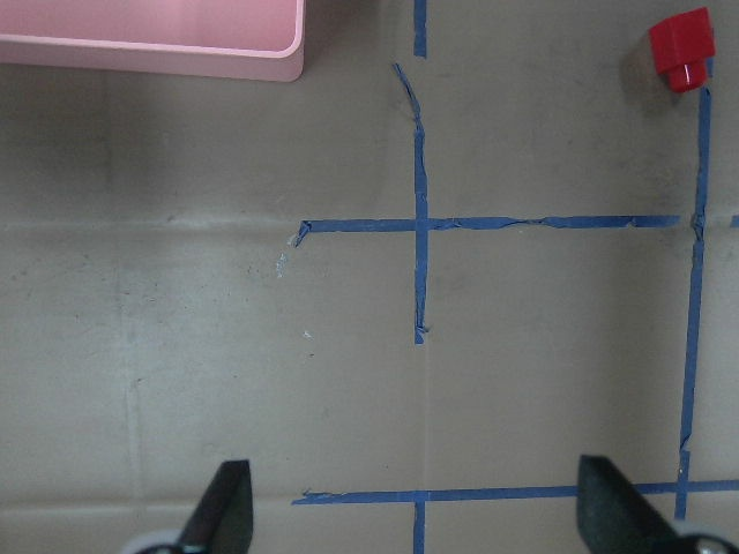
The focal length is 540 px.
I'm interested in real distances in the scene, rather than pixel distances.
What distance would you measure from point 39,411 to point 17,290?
4.17 inches

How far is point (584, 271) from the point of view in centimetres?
46.3

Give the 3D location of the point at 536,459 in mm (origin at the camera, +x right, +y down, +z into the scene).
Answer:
(148, 164, 482)

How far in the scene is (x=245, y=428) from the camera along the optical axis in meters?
0.469

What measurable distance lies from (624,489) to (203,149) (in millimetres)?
401

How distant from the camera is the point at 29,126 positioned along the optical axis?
0.431 meters

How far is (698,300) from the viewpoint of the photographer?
18.48 inches

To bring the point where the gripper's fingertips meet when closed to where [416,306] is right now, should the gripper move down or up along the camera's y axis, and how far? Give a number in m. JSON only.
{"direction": "up", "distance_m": 0.032}

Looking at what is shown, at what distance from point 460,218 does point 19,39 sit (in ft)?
1.090

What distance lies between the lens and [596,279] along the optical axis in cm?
46.4

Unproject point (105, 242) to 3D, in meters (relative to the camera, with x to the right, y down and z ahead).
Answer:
(-0.221, -0.028, 0.445)

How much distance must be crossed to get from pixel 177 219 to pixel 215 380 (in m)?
0.140

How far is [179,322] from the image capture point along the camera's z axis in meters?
0.455

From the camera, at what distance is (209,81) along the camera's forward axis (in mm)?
432

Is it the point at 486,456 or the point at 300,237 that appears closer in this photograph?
the point at 300,237

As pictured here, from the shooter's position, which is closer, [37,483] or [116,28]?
[116,28]

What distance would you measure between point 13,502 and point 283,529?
0.238 m

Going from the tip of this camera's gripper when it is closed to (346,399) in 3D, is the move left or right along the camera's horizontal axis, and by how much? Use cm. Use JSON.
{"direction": "left", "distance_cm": 3.4}

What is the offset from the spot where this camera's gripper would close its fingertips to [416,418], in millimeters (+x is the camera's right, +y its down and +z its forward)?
(27, 67, 313)

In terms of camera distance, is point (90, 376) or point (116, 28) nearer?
point (116, 28)

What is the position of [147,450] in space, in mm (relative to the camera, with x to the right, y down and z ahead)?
(-196, 152, 468)

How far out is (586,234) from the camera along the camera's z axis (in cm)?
45.9

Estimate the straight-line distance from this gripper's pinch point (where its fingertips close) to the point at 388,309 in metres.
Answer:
0.302

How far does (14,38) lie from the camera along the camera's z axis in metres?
0.327

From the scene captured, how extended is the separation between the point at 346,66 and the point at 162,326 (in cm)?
26.5
